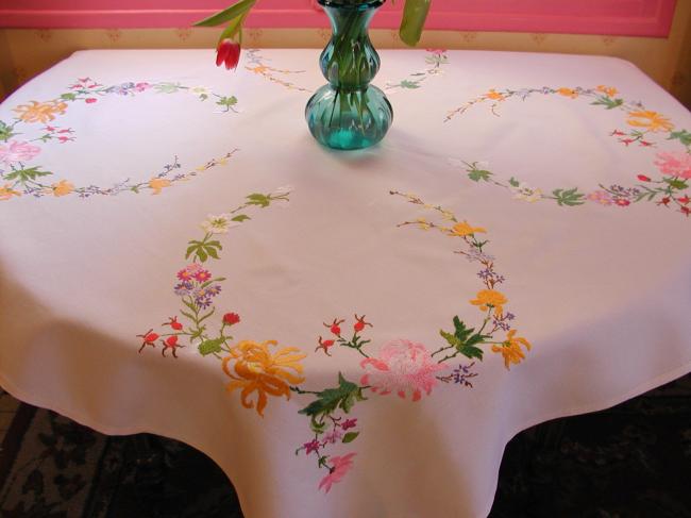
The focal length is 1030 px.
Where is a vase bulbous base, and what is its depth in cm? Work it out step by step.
Pixel: (349, 117)
Edges: (305, 116), (392, 117)
Apparent size = sqrt((392 - 305)**2 + (117 - 116)**2) = 87 px
True size ~ 12.0 cm
Depth = focal length * true size / apparent size = 1030 * 12.0 / 87 = 142.1 cm
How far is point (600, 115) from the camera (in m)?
1.574
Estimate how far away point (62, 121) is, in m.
1.534
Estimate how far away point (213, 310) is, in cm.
112.6
